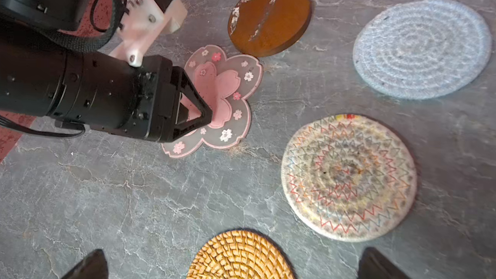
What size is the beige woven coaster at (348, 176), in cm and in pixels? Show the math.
Actual size ≈ 10.4 cm
Opposite edges: (349, 113), (349, 242)
Apparent size = 242 - 113 = 129 px
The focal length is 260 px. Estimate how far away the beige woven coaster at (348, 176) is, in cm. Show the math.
Depth = focal length * actual size / apparent size = 260 * 10.4 / 129 = 21.0 cm
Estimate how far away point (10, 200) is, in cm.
40.9
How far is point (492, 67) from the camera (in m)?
0.216
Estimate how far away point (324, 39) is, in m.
0.295
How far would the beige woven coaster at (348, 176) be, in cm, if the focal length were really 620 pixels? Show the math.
Depth = focal length * actual size / apparent size = 620 * 10.4 / 129 = 50.0 cm
